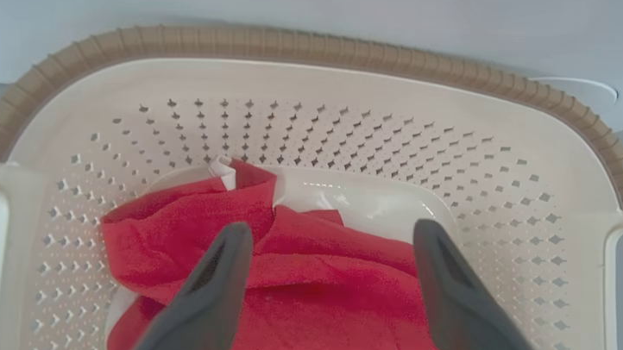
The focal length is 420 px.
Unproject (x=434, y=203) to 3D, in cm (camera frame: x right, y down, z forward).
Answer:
(8.3, 2.0, 27.7)

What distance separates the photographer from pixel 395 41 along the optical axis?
0.217m

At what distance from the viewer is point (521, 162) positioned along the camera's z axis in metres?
0.221

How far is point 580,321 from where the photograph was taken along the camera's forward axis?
0.195m

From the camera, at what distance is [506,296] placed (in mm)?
236

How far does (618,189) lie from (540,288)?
0.067 metres

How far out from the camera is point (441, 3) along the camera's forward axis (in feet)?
0.601

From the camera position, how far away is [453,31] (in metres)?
0.206

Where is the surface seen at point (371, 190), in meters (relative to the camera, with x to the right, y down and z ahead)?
(0.040, 0.011, 0.273)

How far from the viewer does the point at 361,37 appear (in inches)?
8.42

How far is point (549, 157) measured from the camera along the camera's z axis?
0.209 m

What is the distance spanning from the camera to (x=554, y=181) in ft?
0.692

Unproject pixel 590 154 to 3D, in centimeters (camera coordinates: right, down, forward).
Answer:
(13.4, -1.0, 19.2)
